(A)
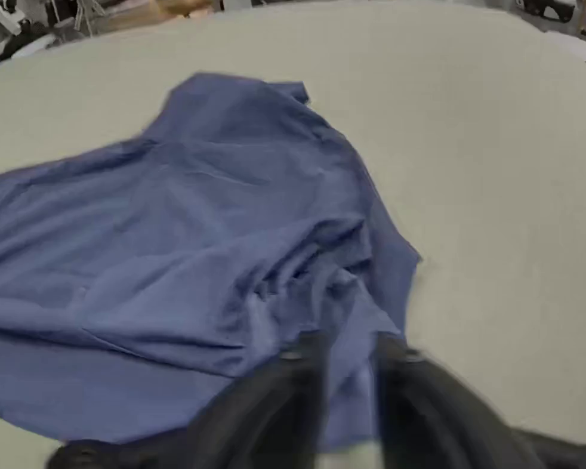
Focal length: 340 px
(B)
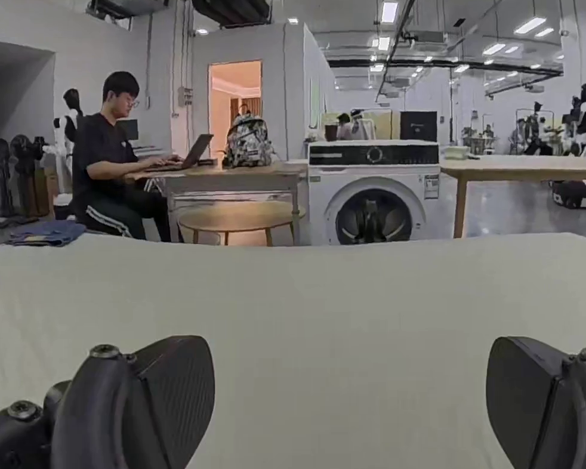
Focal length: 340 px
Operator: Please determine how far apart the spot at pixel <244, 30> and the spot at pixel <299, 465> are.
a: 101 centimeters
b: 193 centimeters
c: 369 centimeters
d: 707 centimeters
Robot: d
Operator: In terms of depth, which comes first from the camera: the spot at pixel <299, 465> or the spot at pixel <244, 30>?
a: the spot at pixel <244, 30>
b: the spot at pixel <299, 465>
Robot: b
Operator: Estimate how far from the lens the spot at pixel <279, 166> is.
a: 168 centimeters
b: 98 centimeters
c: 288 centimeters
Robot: a
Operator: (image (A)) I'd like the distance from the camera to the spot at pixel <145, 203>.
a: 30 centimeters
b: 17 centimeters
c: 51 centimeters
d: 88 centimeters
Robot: a
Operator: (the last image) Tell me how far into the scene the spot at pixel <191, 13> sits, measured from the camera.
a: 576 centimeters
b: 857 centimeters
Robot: a
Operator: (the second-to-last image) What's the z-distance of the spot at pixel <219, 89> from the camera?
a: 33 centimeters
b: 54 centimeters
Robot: a
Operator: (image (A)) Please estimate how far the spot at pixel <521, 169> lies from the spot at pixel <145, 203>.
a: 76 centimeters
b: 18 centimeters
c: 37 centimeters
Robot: c
